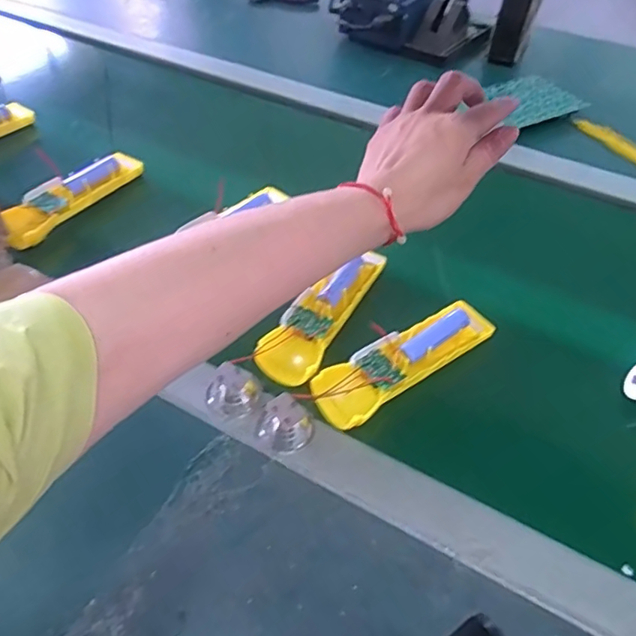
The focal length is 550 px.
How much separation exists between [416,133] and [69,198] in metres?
0.381

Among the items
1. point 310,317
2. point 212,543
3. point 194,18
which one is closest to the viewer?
point 212,543

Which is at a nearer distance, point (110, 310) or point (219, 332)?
point (110, 310)

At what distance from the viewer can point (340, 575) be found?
35.3 cm

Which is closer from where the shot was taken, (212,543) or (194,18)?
(212,543)

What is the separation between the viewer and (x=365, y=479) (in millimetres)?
390

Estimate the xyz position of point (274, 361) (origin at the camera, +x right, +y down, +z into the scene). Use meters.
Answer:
(-0.035, 0.035, 0.442)

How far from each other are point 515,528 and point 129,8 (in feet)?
3.231

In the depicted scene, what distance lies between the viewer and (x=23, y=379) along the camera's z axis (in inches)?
8.06

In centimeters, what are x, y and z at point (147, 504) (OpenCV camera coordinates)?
(-11.9, 13.0, 38.2)

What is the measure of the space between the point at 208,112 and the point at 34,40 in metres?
0.576

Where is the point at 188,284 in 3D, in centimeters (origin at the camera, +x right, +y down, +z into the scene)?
(-6.1, -1.6, 26.1)

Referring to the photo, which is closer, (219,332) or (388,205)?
(219,332)

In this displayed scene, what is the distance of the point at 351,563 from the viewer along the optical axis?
357mm

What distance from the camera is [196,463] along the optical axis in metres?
0.401

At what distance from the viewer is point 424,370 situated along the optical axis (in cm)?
43.9

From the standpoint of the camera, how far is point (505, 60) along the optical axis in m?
0.803

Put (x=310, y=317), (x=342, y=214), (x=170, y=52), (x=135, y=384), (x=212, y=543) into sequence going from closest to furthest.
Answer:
1. (x=135, y=384)
2. (x=342, y=214)
3. (x=212, y=543)
4. (x=310, y=317)
5. (x=170, y=52)

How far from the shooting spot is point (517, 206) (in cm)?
55.3

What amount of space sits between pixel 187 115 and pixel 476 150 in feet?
1.560

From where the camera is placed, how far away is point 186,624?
336mm

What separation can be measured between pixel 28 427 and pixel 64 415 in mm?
18

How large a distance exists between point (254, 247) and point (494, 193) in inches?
13.94
